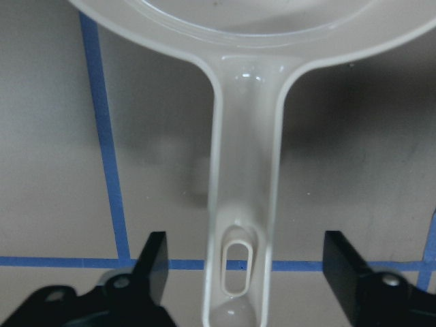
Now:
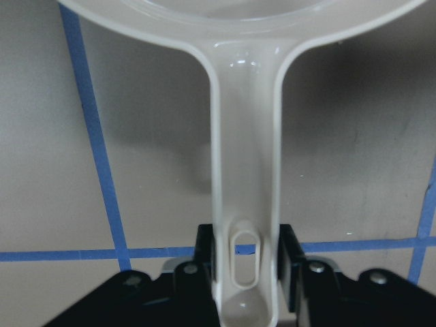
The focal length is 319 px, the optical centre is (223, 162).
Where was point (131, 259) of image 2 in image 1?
hidden
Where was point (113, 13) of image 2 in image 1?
[132, 29]
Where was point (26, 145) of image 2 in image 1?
[38, 151]
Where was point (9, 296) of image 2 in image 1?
[10, 301]
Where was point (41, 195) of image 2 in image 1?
[49, 201]
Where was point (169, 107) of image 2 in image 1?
[180, 120]
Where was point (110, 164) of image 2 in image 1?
[119, 174]
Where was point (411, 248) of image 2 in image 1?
[417, 272]
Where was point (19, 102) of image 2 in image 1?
[34, 109]
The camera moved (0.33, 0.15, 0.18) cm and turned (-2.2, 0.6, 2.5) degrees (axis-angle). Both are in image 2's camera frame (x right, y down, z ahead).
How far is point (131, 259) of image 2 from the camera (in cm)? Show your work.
In image 1: hidden, so can't triangulate
Estimated depth ≈ 25.5 cm
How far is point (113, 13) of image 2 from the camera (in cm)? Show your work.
In image 1: (132, 29)
Lens distortion: small
Corrected for the turn = (132, 29) rotated by (2.2, -0.6, -2.5) degrees = (121, 18)
Parallax in x = 121 − 113 = 8 px, too small to triangulate
Estimated depth ≈ 15.5 cm
